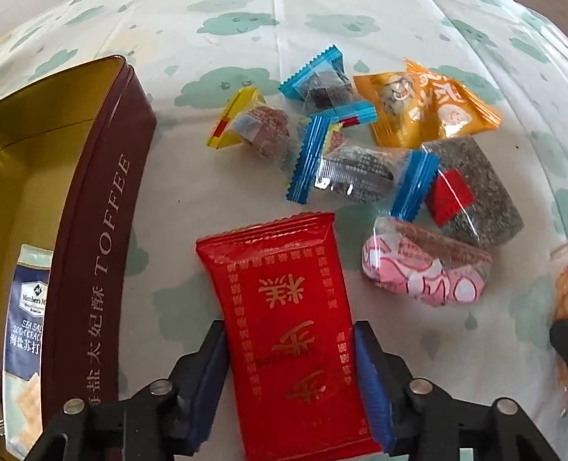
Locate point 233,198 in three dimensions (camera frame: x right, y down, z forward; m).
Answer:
(-0.025, -0.016, 0.149)

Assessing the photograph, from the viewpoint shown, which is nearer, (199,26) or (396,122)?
(396,122)

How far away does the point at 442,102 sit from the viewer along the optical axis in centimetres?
13.9

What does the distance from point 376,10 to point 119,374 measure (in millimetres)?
346

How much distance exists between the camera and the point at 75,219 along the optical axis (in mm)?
96

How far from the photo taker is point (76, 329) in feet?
0.298

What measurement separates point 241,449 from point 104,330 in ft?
0.256

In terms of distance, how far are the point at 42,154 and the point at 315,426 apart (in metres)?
0.241

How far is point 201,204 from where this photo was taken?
0.488ft

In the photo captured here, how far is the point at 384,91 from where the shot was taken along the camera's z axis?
0.163 m

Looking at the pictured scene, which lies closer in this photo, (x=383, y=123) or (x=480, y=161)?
(x=480, y=161)

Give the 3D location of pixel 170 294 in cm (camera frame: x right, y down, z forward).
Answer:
(-5.2, 2.9, 13.1)

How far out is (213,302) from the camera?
0.130 meters

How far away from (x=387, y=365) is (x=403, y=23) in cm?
28.6

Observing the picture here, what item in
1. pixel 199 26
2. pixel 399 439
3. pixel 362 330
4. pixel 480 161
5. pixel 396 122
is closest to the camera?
pixel 399 439

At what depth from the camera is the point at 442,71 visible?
19.4 centimetres

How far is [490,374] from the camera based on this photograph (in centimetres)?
11.2

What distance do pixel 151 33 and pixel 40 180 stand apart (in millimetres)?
165

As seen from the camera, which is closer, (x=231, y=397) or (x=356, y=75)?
(x=231, y=397)

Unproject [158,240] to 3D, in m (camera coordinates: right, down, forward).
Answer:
(-0.062, 0.004, 0.142)

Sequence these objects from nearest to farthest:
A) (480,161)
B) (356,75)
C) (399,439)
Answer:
(399,439)
(480,161)
(356,75)

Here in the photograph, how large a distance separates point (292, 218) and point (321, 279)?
0.096 ft

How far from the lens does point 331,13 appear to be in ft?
0.739
